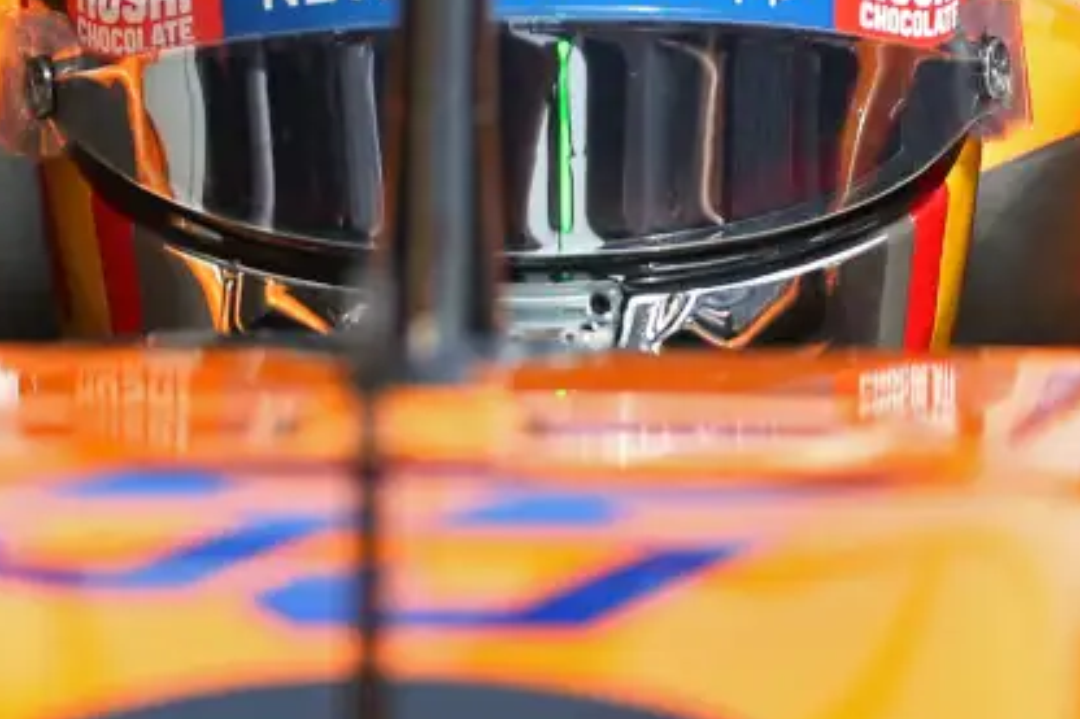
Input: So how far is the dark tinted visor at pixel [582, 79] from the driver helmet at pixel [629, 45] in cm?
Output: 2
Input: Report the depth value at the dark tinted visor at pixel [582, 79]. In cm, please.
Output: 164
